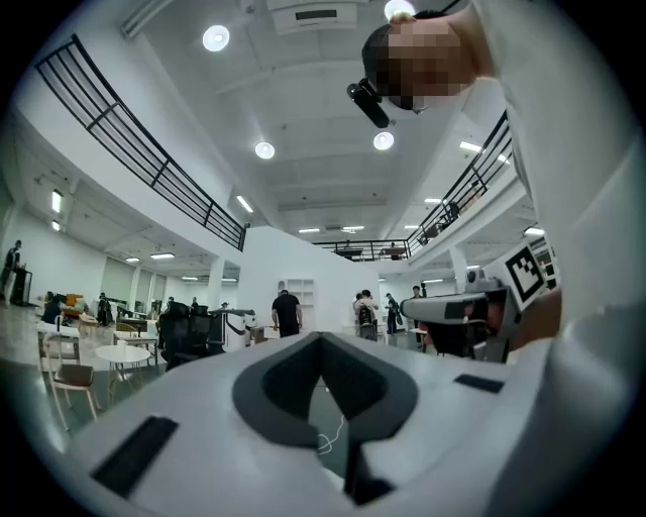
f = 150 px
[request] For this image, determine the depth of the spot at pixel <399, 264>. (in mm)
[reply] Roughly 5278 mm from the viewpoint.
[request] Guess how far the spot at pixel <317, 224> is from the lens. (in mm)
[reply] 8427 mm from the camera.
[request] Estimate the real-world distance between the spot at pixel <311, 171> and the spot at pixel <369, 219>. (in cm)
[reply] About 418.4 cm.
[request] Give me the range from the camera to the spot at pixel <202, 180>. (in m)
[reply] Somewhere near 2.960 m.
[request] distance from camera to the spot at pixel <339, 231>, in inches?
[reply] 344.8 in or so.
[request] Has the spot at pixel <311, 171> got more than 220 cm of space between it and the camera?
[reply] yes
